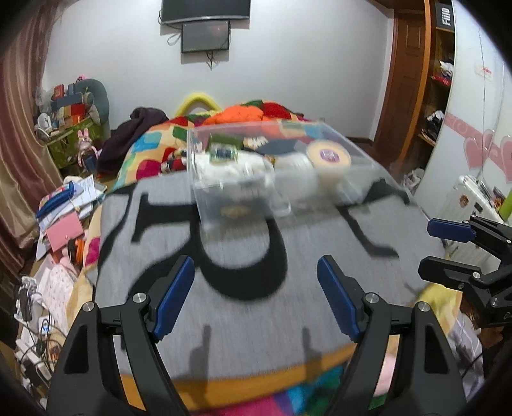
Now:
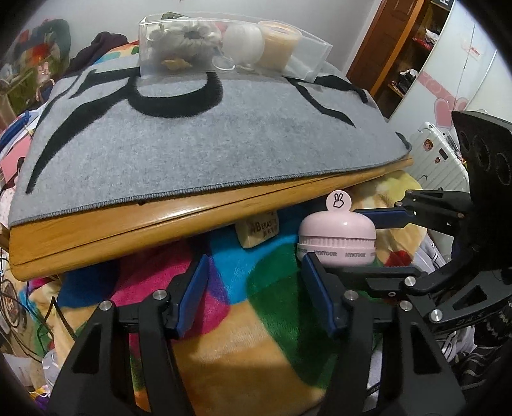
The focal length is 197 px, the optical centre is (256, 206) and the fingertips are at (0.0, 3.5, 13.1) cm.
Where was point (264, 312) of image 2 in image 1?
out of view
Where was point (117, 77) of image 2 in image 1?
[175, 217]
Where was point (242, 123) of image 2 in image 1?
[308, 300]
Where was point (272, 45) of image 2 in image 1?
[325, 179]
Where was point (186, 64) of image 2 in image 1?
[244, 210]
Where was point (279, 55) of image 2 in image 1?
[331, 186]
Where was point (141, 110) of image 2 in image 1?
[219, 289]
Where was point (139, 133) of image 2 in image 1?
[224, 317]
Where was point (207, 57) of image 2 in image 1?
[264, 198]
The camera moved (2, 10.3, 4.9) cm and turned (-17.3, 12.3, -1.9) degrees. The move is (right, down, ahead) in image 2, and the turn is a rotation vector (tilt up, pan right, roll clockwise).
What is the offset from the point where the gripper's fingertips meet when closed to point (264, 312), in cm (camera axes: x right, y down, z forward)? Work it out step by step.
Match in image 1: out of view, so can't triangulate
Depth by eye: about 11.1 cm
Right of the camera: about 0.5 cm
Down from the camera: about 6.7 cm
Offset = (right, down, depth) - fingertips = (0.5, 6.7, 11.1) - (0.0, 3.5, 13.1) = (0.5, 3.2, -2.0) cm
Between the fingers? no
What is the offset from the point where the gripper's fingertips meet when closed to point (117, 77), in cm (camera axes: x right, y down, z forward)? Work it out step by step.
Match in image 1: (175, 217)
Lens distortion: too large to triangulate
Depth by eye: about 15.8 cm
Right of the camera: about -17.3 cm
Down from the camera: about -16.1 cm
Offset = (right, down, depth) - fingertips = (-17.3, -16.1, 15.8) - (0.0, 3.5, 13.1) = (-17.3, -19.6, 2.7) cm
Between the fingers? no
